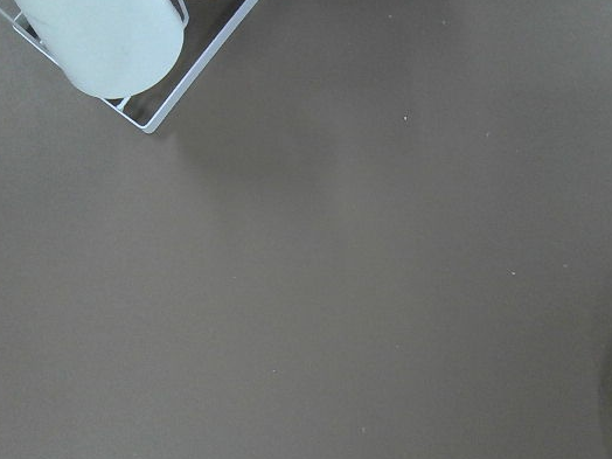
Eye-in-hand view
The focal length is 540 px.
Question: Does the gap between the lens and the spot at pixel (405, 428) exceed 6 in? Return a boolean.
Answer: True

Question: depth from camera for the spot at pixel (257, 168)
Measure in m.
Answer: 0.39 m.

